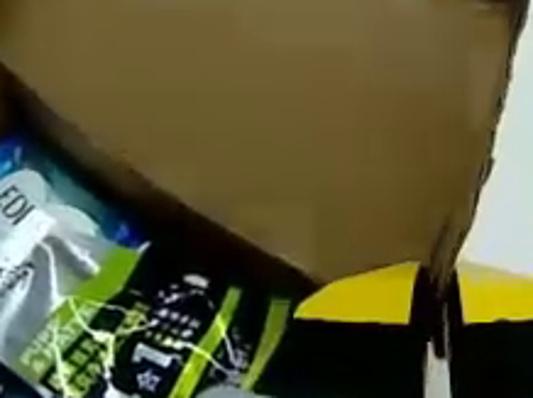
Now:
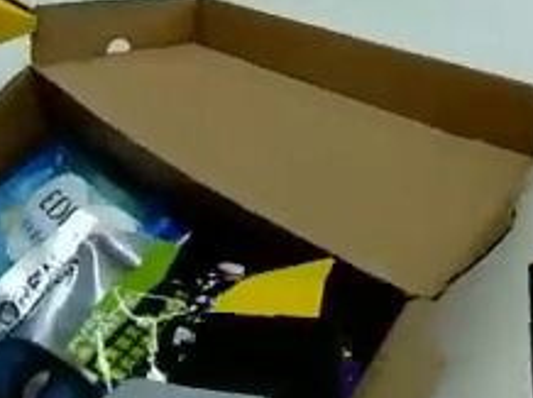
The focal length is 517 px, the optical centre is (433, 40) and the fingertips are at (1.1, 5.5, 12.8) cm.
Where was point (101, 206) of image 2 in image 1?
[59, 206]
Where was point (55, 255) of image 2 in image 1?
[8, 257]
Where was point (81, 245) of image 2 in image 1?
[37, 248]
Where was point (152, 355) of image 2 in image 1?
[108, 372]
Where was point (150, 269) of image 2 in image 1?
[108, 278]
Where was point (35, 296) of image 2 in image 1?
out of view
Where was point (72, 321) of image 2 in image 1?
[25, 330]
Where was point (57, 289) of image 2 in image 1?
[10, 294]
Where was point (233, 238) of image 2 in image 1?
[196, 249]
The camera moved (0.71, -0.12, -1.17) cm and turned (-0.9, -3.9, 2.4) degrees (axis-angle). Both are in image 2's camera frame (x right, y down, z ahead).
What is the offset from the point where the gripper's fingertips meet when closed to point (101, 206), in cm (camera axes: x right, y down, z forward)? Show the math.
Match in image 1: (59, 206)
Lens distortion: too large to triangulate
Estimated depth ≈ 22.8 cm
Right of the camera ≈ -18.0 cm
Down from the camera ≈ 9.1 cm
From the fingertips = (right, down, depth) − fingertips = (-18.0, 9.1, 22.8) − (1.1, 5.5, 12.8) = (-19.1, 3.6, 10.0) cm
Between the fingers? no
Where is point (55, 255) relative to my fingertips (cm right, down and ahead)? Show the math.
Match in image 1: (8, 257)
Lens distortion: too large to triangulate
Estimated depth ≈ 18.6 cm
Right of the camera ≈ -18.5 cm
Down from the camera ≈ 10.6 cm
From the fingertips = (right, down, depth) − fingertips = (-18.5, 10.6, 18.6) − (1.1, 5.5, 12.8) = (-19.6, 5.1, 5.8) cm
Between the fingers? no
